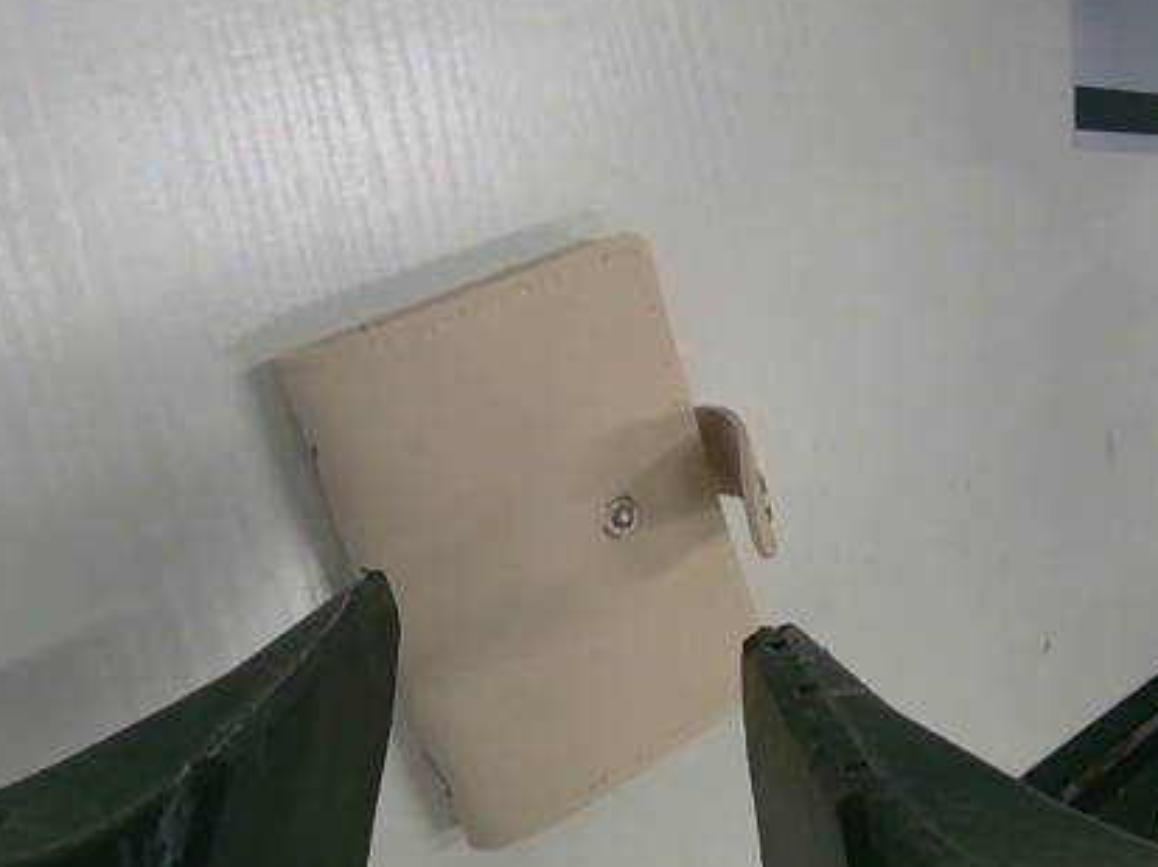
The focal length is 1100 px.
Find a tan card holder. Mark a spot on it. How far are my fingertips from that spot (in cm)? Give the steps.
Where the fingertips would meet: at (571, 649), depth ≈ 14.9 cm
Tan card holder: at (520, 461), depth ≈ 20.7 cm
Ahead = object depth - fingertip depth = 20.7 - 14.9 = 5.8 cm
Right of the fingertips ≈ -1.2 cm
Down from the fingertips ≈ -2.8 cm
Straight-line distance = sqrt(ahead^2 + right^2 + down^2) = sqrt(5.8^2 + (-1.2)^2 + (-2.8)^2) = 6.6 cm
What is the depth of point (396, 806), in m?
0.22
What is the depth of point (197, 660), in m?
0.19
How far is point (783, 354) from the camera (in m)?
0.27
